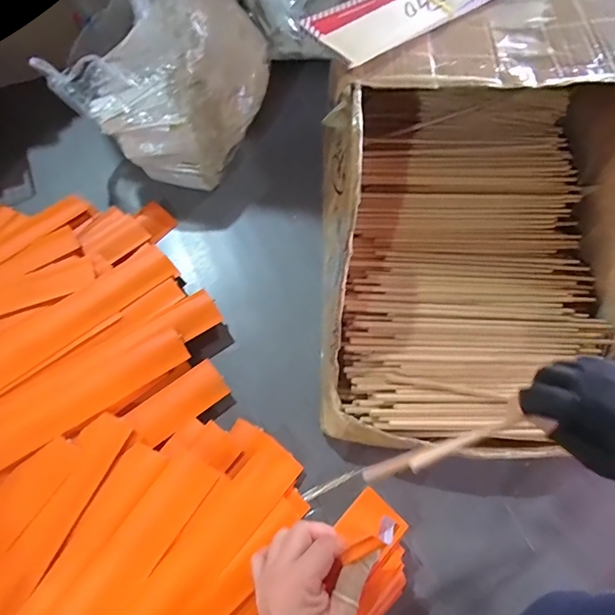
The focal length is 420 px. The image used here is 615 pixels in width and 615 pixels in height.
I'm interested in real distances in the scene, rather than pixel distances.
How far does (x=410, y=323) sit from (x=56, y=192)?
1.695ft

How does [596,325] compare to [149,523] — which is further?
[596,325]

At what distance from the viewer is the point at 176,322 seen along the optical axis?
0.461 m

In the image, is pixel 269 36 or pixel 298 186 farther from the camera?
pixel 269 36

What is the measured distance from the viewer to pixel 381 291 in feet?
1.469

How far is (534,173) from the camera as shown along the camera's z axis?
18.33 inches

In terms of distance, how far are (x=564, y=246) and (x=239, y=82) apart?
476 millimetres

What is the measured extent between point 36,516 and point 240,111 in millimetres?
533

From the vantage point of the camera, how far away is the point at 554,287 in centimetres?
46.0

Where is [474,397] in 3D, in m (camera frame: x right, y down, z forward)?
(0.163, 0.088, 0.403)

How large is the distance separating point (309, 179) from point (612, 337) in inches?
16.33

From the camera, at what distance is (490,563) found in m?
0.386

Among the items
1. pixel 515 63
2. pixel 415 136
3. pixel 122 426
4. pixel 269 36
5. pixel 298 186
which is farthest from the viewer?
pixel 269 36

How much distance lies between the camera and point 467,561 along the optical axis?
0.387m

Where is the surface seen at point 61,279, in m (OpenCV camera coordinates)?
(-0.272, -0.031, 0.479)

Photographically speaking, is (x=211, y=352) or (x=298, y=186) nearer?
(x=211, y=352)

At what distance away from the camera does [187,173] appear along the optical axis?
55.5cm

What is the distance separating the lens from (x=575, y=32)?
0.386 m

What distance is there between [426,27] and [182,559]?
54.2cm

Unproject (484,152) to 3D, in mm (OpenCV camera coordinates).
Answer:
(199, -173, 457)

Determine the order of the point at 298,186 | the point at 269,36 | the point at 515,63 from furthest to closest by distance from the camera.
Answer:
the point at 269,36
the point at 298,186
the point at 515,63

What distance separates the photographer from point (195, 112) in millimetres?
505

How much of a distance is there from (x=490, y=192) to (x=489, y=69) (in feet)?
0.442
